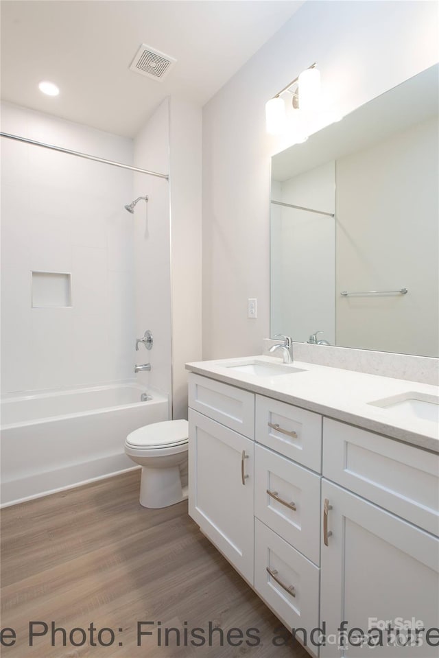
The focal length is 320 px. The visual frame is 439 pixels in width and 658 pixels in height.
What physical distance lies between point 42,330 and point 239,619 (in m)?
2.32

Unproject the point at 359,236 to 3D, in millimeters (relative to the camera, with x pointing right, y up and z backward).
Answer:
(602, 397, -1385)

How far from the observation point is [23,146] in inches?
98.0

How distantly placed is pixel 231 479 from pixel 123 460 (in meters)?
1.29

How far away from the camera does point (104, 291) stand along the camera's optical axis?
2.88 meters

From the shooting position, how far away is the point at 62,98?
2361mm

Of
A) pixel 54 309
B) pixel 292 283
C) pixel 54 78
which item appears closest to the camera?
pixel 292 283

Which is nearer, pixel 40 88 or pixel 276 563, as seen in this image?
pixel 276 563

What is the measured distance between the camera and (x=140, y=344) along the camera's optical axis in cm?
293

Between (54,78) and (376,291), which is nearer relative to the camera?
(376,291)

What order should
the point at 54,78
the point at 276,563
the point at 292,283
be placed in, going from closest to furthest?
the point at 276,563
the point at 292,283
the point at 54,78

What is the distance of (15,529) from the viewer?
66.7 inches

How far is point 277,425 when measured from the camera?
1056 mm

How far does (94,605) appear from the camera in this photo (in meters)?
1.24

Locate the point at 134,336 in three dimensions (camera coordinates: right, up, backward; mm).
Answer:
(-801, -71, -3053)

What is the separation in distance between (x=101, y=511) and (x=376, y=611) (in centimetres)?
155

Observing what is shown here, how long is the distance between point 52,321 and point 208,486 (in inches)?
76.2

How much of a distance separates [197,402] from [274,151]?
141 centimetres

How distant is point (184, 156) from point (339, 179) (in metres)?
1.38

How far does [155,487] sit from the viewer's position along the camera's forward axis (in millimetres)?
1868

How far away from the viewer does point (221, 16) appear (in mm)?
1673

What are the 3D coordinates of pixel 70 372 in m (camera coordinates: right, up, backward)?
(-1.26, -0.37, -2.73)

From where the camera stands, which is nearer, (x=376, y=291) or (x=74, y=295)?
(x=376, y=291)
